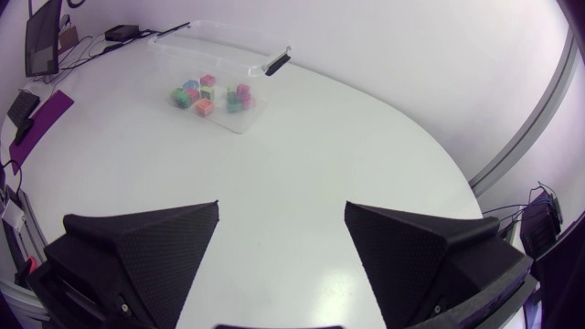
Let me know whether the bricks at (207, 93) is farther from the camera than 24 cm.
Yes.

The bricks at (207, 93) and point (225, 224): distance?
Roughly 24.9 cm.

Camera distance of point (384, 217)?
Roughly 6.9 cm.

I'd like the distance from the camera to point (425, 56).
Roughly 51.0 cm.

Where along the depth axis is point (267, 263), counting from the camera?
Roughly 28.6 cm.

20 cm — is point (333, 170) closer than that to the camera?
No.

